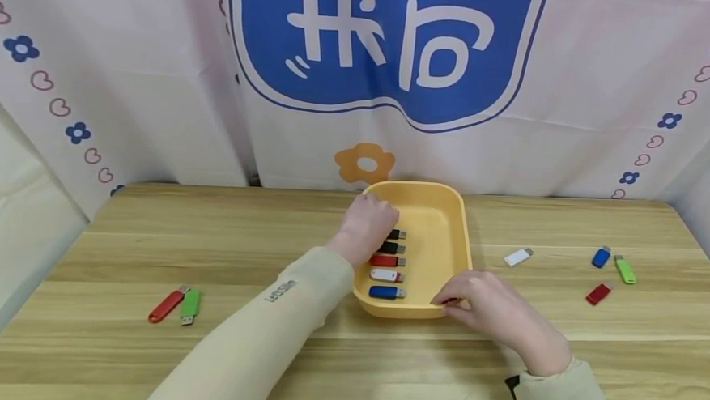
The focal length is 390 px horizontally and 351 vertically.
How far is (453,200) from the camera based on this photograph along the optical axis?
61.8cm

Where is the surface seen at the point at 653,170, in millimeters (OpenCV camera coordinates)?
(540, -60, 624)

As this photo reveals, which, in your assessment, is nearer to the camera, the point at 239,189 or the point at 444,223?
the point at 444,223

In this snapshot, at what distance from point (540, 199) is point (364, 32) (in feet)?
1.493

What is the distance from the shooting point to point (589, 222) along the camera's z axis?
0.634 meters

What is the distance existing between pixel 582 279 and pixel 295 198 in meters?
0.493

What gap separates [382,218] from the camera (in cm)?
52.9

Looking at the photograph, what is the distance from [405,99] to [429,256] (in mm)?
268

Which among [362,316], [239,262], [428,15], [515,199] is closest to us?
[428,15]

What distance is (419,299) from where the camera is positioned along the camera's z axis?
538 millimetres

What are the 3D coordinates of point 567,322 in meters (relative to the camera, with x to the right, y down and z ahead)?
(0.295, 0.192, 0.505)

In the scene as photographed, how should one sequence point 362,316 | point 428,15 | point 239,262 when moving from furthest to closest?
1. point 239,262
2. point 362,316
3. point 428,15

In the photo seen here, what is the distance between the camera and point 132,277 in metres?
0.606

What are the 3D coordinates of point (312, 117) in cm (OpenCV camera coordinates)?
(-6.2, -13.6, 60.0)

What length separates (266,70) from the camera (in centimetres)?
53.6

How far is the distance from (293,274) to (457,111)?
1.189ft

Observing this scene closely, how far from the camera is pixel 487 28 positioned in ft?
1.559

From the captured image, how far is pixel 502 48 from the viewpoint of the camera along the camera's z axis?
49.4cm

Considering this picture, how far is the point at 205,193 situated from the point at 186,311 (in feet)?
0.777

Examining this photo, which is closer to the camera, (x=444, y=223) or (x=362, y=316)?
(x=362, y=316)

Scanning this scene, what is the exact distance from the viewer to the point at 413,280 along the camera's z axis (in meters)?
0.566

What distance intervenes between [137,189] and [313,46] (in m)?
0.437

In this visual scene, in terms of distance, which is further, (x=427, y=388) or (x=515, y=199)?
(x=515, y=199)
